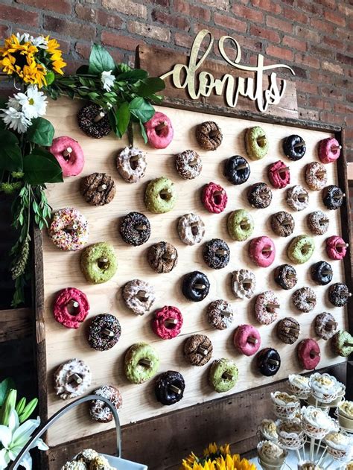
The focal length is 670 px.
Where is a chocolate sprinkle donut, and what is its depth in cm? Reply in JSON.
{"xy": [90, 123], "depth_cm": 137.1}
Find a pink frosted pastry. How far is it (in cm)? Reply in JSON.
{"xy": [68, 155], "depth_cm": 133.2}
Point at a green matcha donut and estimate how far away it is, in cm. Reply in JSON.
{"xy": [98, 262], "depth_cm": 137.2}
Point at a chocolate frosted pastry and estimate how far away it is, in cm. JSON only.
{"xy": [97, 188], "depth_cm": 137.1}
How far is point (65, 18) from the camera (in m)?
1.608
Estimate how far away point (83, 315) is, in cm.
134.0
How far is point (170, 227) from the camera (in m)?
1.489
